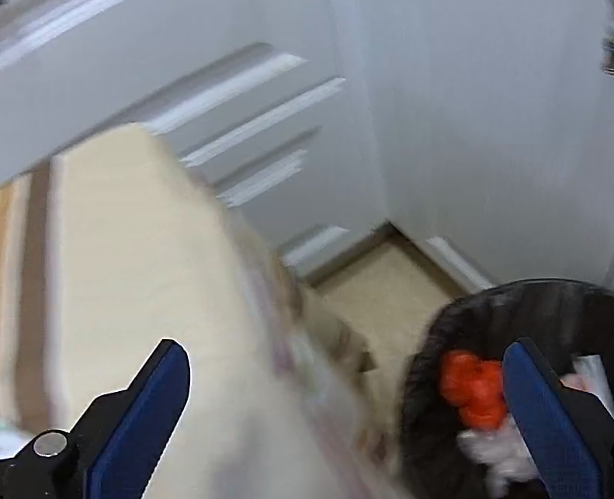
the surface at (313, 384) depth (from camera): 246 mm
more remote of the surface at (352, 261) and the surface at (435, 482): the surface at (352, 261)
the surface at (163, 398) range from camera: 101 mm
camera range gap the surface at (379, 347) over the surface at (109, 407): 711 mm
depth of the surface at (241, 299): 211 mm
est. distance the surface at (352, 261) to the surface at (241, 299): 696 mm
